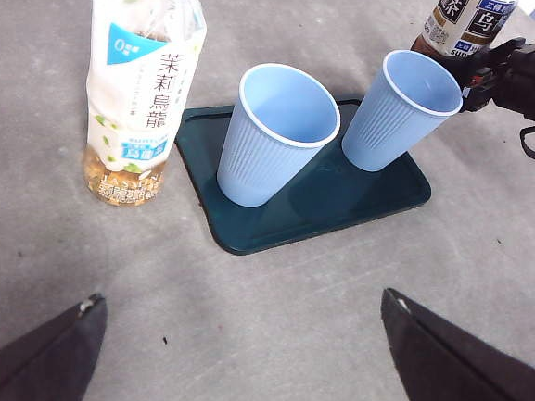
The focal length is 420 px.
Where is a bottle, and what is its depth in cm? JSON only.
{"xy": [148, 21], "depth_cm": 23.1}
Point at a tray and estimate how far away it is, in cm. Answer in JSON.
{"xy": [332, 196], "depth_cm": 42.6}
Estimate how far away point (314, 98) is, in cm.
34.9
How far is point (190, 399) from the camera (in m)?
0.293
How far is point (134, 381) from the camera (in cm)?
28.9
